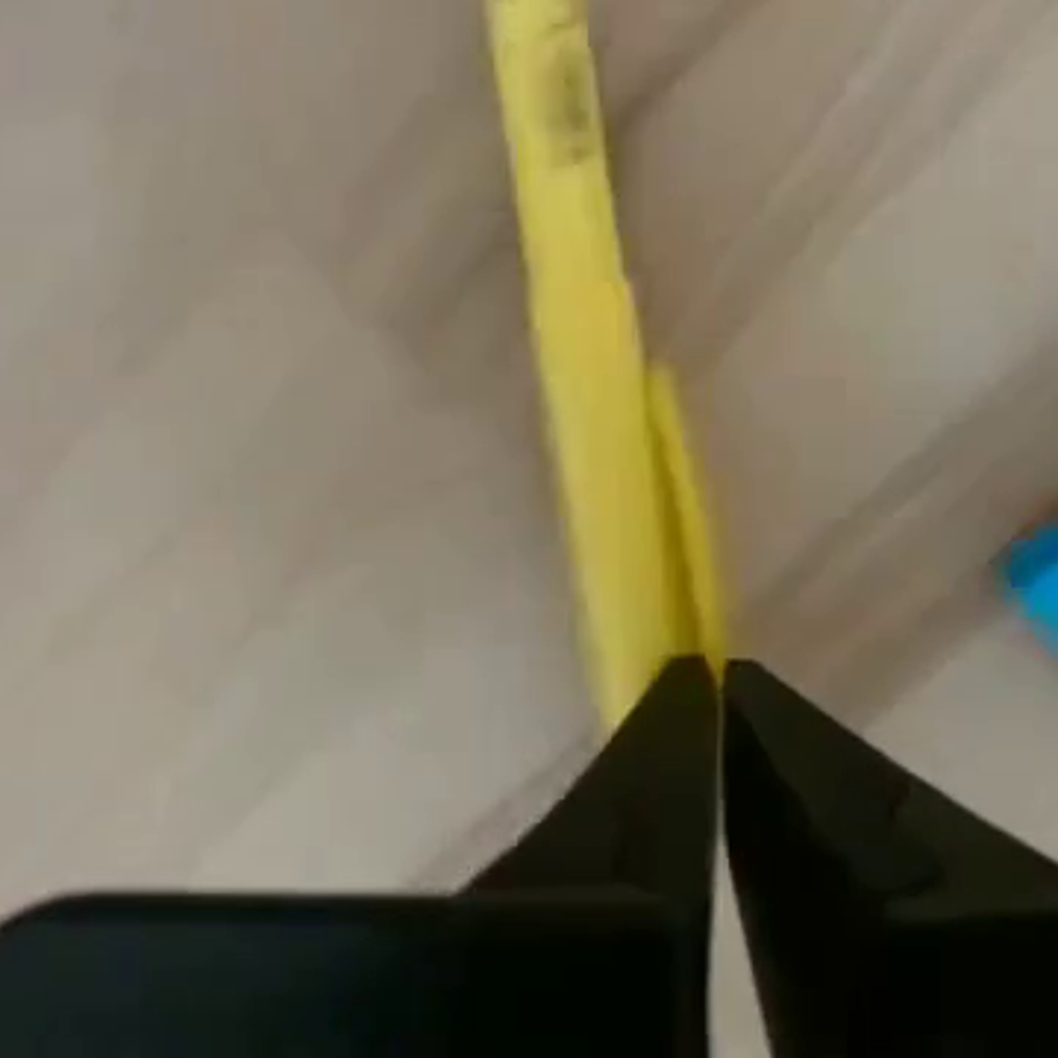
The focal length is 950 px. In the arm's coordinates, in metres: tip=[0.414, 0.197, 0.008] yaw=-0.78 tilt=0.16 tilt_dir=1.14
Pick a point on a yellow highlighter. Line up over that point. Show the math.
Yellow highlighter: pixel (615, 421)
Going straight down, the gripper lands at: (705, 678)
Error right in the picture ≈ -0.010 m
Error up in the picture ≈ 0.031 m
Picture right, in the arm's axes = (cos(yaw), sin(yaw)) = (cos(-0.78), sin(-0.78)) = (0.711, -0.703)
Picture up, in the arm's axes = (-sin(yaw), cos(yaw)) = (0.703, 0.711)
Move = error right × picture right + error up × picture up = -0.010 × (0.711, -0.703) + 0.031 × (0.703, 0.711) = (0.015, 0.029) m
Goal = tip + move = (0.414, 0.197) + (0.015, 0.029) = (0.429, 0.226) m
Length of the move = √(0.015² + 0.029²) = 0.033 m
Lined up before the move (within 0.02 m)? 0.033 ≥ 0.02, so no
